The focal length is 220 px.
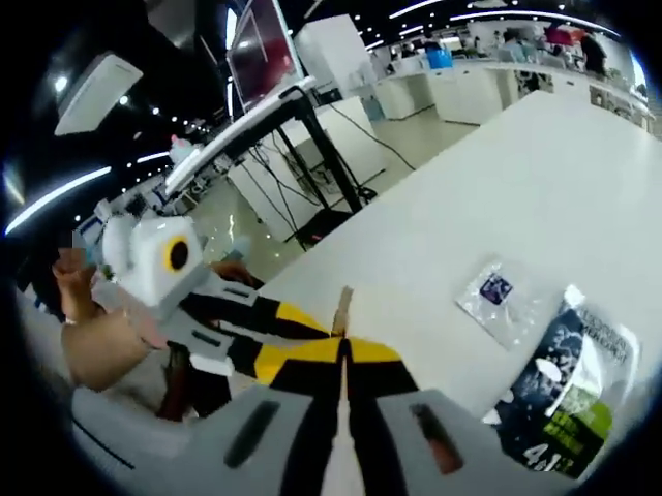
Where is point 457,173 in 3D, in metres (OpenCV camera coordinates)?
(0.159, -0.097, 0.260)

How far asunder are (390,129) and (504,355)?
3270 mm

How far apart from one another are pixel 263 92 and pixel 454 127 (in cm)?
254.0

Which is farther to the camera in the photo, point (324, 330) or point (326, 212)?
point (326, 212)

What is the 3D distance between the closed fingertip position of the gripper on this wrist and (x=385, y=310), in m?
0.05

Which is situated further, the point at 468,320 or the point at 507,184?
the point at 507,184

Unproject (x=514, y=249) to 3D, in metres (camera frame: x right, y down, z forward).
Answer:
(0.153, 0.006, 0.148)

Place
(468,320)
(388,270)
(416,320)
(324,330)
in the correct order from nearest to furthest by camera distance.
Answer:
(468,320)
(416,320)
(324,330)
(388,270)

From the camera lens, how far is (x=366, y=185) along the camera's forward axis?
1.88 metres

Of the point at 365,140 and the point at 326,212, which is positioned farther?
the point at 365,140

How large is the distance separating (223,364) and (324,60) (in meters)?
4.41

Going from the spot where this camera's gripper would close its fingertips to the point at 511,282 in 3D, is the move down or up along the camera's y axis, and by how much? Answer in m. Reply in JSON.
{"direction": "up", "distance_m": 0.024}

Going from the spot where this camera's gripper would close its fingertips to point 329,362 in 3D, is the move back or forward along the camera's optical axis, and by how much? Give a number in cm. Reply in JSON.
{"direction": "back", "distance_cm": 4.8}

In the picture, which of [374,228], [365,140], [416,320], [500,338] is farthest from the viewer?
[365,140]

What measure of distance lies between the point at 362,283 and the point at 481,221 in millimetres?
137

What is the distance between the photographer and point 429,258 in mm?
189

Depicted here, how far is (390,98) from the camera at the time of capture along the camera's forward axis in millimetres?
2812

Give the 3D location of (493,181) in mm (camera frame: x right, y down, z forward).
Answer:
(190, -77, 216)

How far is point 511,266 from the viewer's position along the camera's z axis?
141mm

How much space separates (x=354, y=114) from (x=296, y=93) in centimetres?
162.3

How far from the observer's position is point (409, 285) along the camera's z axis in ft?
0.59

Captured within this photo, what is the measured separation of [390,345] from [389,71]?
4166 millimetres

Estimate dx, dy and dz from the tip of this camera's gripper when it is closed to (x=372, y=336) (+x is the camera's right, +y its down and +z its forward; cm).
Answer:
(1.3, 1.9, 3.2)

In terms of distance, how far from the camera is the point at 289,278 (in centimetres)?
25.7

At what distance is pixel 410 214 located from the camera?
0.24 m

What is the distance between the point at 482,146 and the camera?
28.1cm

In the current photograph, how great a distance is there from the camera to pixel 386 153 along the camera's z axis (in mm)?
2231
